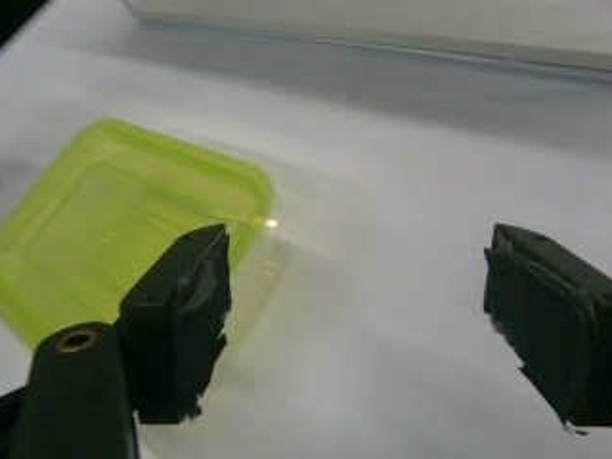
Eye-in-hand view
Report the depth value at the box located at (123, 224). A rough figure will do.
about 26 centimetres

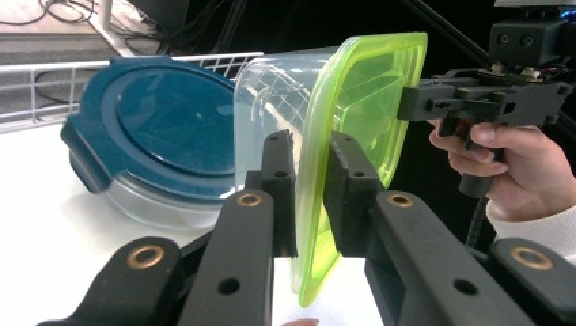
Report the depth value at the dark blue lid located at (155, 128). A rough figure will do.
about 19 centimetres

